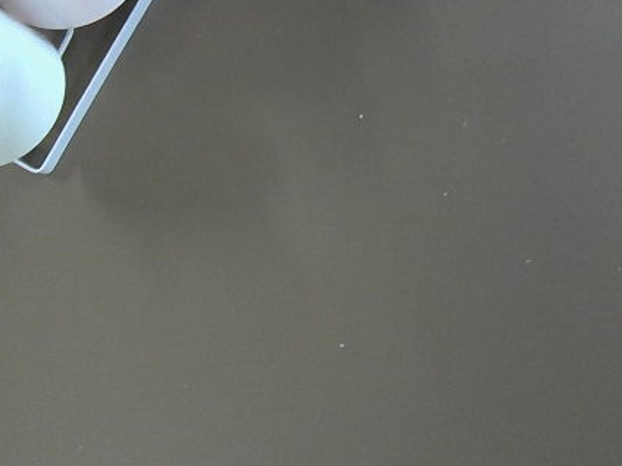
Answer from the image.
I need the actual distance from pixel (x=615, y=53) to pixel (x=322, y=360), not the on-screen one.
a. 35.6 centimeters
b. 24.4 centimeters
b.

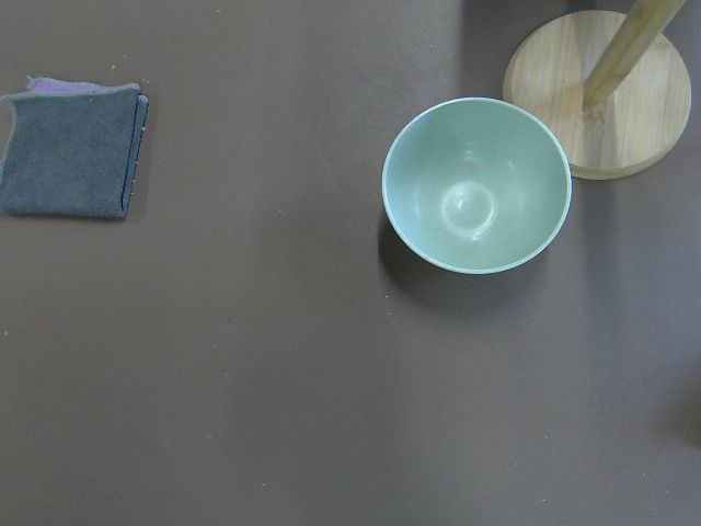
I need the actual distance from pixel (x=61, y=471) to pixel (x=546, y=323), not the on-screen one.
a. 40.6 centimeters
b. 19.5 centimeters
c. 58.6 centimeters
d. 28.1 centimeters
a.

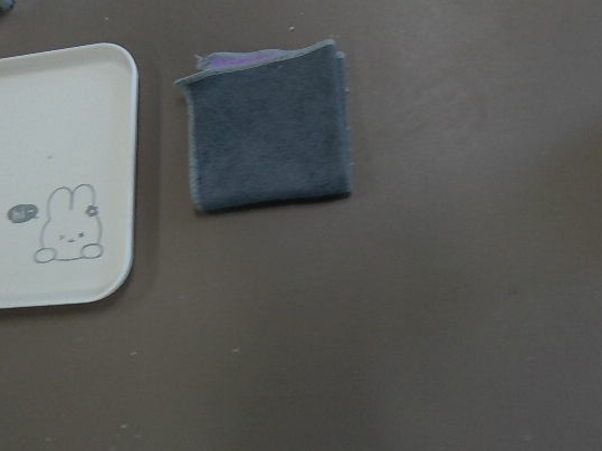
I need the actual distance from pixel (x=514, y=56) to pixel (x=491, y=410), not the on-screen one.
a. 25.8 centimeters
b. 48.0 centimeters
a.

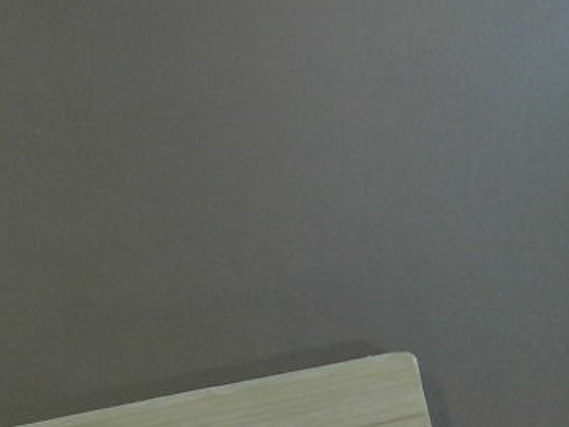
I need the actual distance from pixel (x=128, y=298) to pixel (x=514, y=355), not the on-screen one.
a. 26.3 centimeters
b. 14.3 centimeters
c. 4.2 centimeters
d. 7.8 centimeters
b.

